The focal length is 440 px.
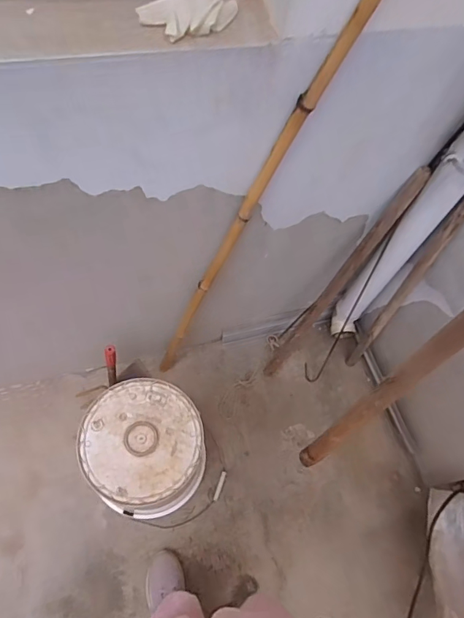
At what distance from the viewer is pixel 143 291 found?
38.18 inches

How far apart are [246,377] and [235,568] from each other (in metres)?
0.529

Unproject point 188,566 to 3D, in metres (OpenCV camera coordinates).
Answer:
(-0.117, 0.688, 1.171)

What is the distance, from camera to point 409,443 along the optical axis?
1320mm

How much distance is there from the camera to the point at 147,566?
1.149 metres

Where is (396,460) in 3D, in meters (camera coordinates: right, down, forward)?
(0.504, 0.467, 1.356)

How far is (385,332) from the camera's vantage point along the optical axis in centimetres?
133.0

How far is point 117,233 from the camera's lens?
0.807 metres

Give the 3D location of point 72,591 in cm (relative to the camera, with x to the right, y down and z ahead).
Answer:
(-40.7, 72.0, 111.3)

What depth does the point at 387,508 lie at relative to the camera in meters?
1.294

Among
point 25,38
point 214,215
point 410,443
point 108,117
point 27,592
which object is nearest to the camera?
point 25,38

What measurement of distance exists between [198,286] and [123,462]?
41.4 cm

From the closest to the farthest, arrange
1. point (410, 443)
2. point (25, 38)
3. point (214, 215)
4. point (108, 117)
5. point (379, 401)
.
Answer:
point (25, 38)
point (108, 117)
point (379, 401)
point (214, 215)
point (410, 443)

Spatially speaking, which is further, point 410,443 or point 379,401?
point 410,443

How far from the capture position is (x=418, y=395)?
1.269m

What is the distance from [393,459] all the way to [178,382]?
2.313ft

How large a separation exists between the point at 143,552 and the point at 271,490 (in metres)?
0.384

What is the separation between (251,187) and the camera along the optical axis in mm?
796

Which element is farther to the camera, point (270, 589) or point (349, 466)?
point (349, 466)

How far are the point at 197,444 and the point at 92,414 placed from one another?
23.3 cm

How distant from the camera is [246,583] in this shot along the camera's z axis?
3.813ft

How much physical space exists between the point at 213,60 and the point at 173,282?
0.498 meters

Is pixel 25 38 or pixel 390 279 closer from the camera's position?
pixel 25 38
